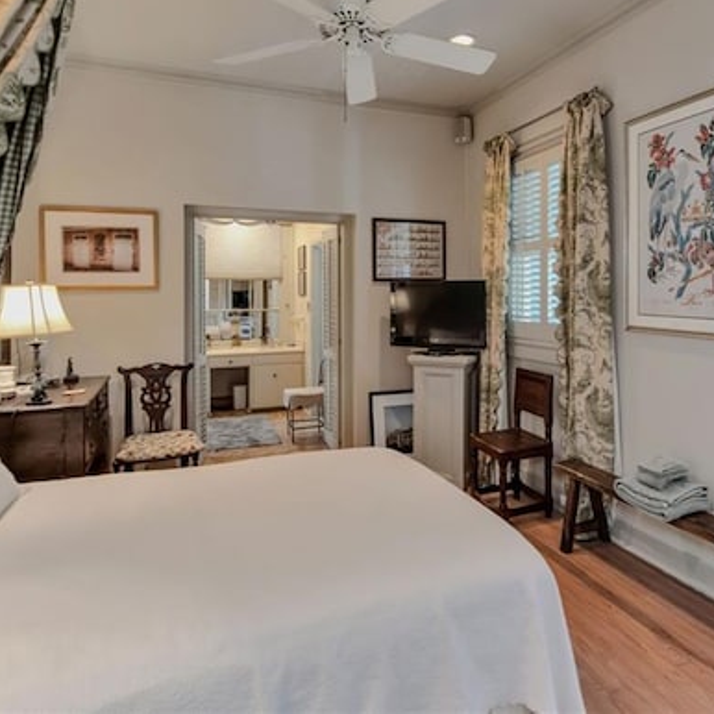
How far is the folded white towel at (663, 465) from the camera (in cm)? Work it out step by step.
Endpoints: (637, 465), (687, 466)
True span: about 24.1 cm
Span in pixels = sqrt((687 - 637)^2 + (466 - 465)^2) = 50 px
Focal length: about 570 px
Depth = focal length * true span / span in pixels = 570 * 24.1 / 50 = 274.7 cm
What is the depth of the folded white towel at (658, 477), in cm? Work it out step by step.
Endpoints: (635, 478), (688, 478)
True span: about 24.6 cm
Span in pixels = 688 - 635 = 53 px
Depth = focal length * true span / span in pixels = 570 * 24.6 / 53 = 264.6 cm
